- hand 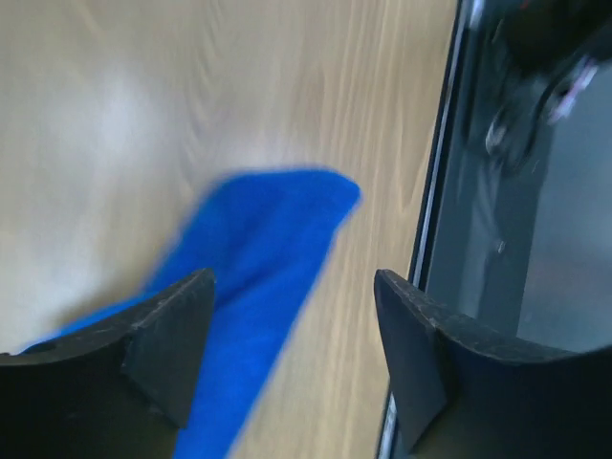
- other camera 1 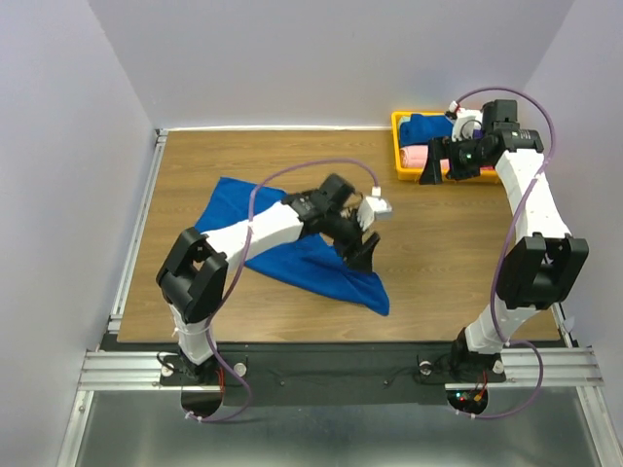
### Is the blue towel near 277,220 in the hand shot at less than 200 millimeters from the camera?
No.

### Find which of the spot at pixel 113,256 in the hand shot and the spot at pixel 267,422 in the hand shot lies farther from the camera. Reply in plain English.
The spot at pixel 267,422 in the hand shot, by depth.

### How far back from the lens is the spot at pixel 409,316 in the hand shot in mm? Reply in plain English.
Roughly 98 millimeters from the viewpoint.

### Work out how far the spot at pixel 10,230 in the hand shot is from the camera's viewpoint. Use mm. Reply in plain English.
About 203 millimeters.

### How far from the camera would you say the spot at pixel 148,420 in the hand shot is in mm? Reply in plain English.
The spot at pixel 148,420 in the hand shot sits about 88 millimeters away.

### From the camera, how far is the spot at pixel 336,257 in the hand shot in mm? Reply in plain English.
288 millimeters or so.

